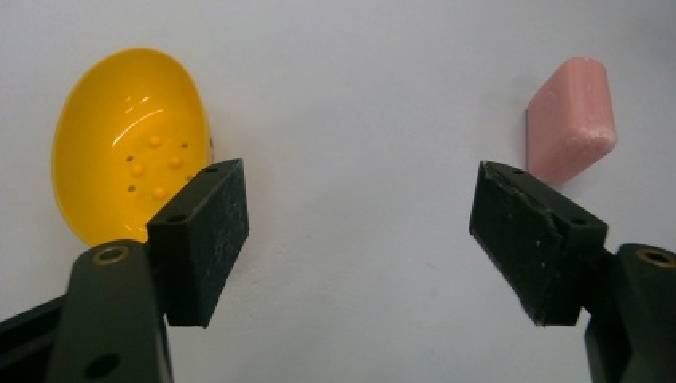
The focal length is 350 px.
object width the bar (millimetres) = 61
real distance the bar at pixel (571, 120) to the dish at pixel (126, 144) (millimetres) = 270
